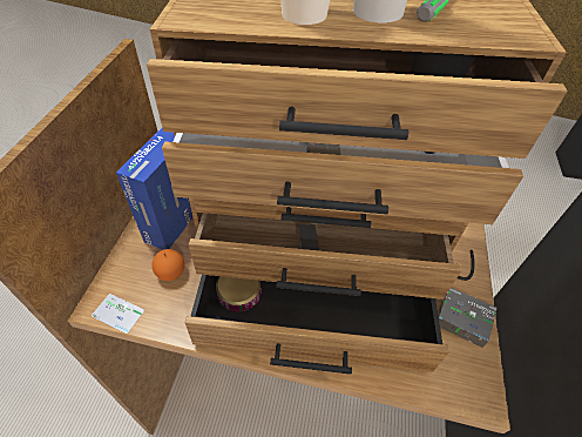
1. Compared with point (568, 162), is the box @ (467, 317) farther from the camera?
No
2. how far away is the can @ (237, 293) from the camera in this shot
Answer in centimeters.
About 74.8 cm
3. Distance, the card @ (117, 313) to the can @ (237, 293), in centimeters?
About 23.7 cm
4. Between point (246, 381) and the box @ (467, 317), how far is it, in centimeters?
About 105.3 cm
5. Point (262, 152) and the card @ (117, 313): which is further from the camera?
The card @ (117, 313)
6. How far off is point (282, 89) from whoever took this picture, in centimeters?
About 42.4 cm
